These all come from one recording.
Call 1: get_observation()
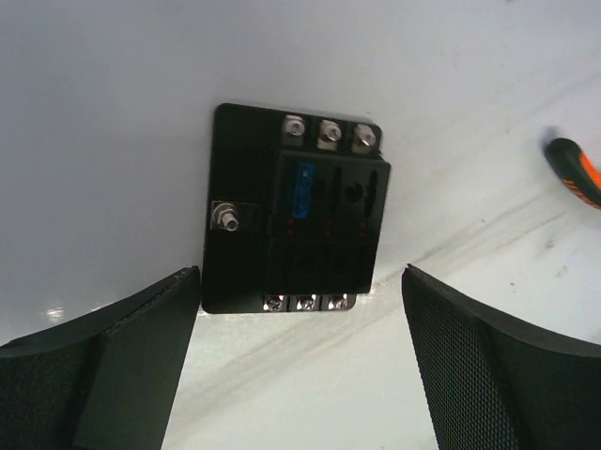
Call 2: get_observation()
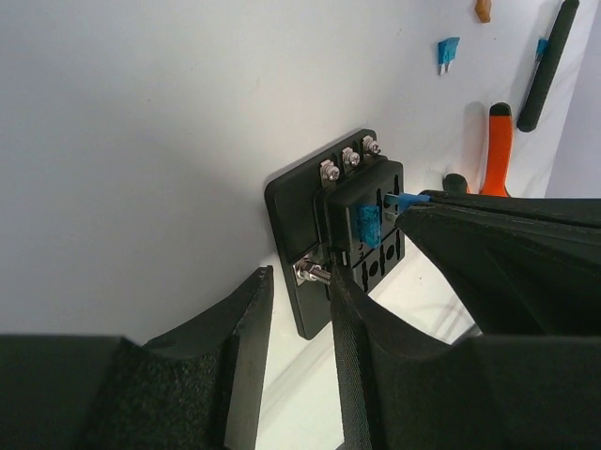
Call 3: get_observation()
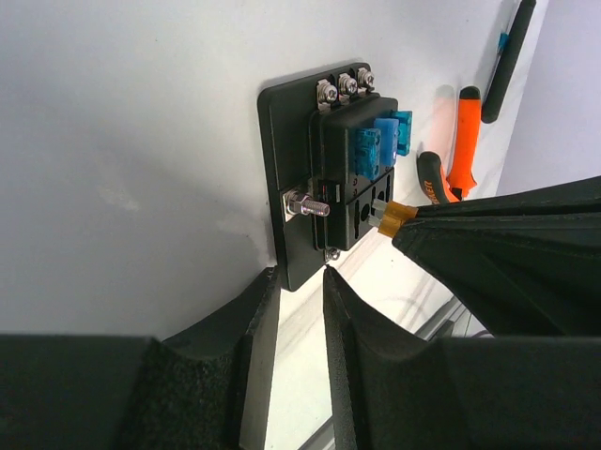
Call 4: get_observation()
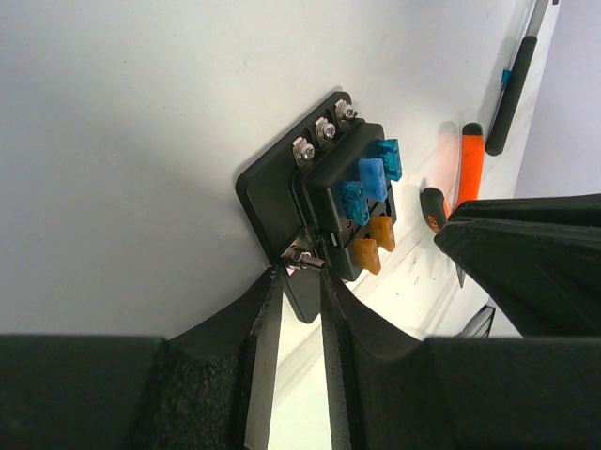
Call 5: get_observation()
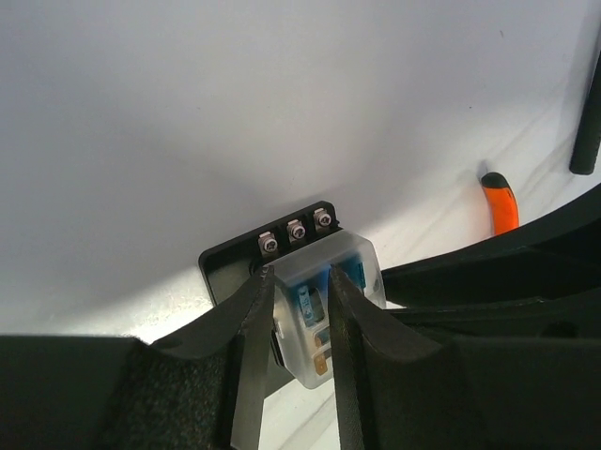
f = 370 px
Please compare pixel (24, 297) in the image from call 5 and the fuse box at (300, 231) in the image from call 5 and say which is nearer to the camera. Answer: pixel (24, 297) in the image from call 5
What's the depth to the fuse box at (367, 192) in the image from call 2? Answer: around 155 mm
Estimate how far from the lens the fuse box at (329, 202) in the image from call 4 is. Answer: around 138 mm
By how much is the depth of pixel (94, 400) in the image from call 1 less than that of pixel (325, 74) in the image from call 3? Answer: 67 mm
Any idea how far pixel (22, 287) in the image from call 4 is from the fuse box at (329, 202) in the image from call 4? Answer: around 95 mm
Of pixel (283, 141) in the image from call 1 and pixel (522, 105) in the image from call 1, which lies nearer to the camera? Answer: pixel (283, 141) in the image from call 1
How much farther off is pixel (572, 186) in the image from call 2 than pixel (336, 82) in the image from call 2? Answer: around 417 mm
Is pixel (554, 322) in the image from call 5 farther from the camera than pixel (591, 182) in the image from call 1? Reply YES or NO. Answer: NO
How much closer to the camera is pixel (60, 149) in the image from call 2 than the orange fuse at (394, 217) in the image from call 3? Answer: 64 mm
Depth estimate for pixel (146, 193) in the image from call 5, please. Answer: around 137 mm
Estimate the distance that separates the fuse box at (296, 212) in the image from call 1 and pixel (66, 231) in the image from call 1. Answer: around 85 mm
